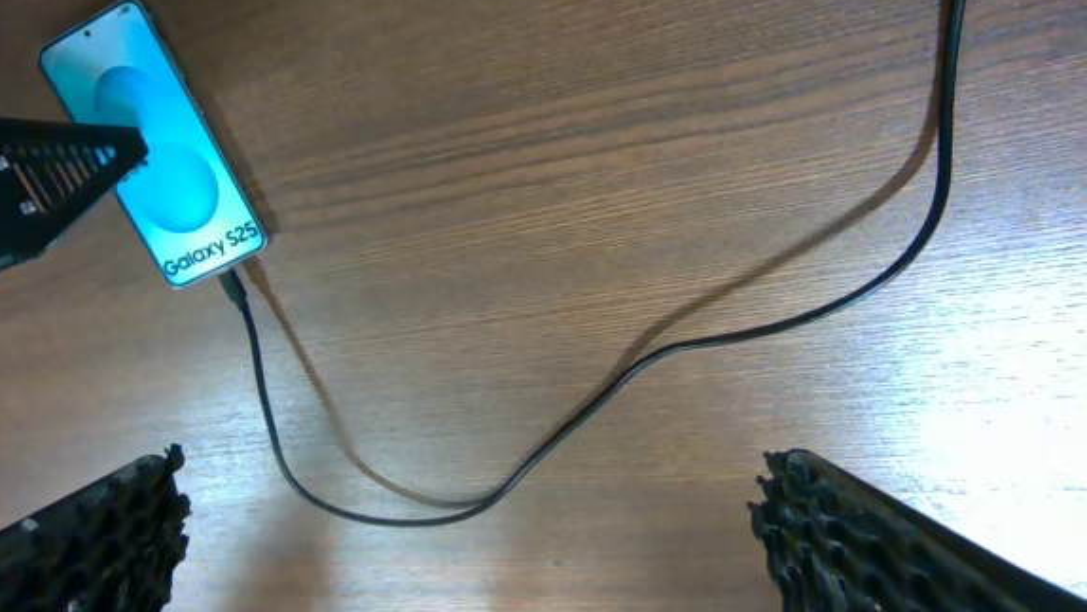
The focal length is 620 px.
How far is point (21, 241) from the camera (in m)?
0.269
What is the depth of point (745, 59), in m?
0.257
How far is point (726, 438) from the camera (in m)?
0.316
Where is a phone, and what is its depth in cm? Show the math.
Position in the image: (108, 65)
Edges: (84, 23), (228, 268)
Size in pixels = √((228 - 84)² + (268 - 23)²) = 284 px
True size ≈ 15.0 cm
Depth = focal length · true size / size in pixels = 620 · 15.0 / 284 = 32.7 cm
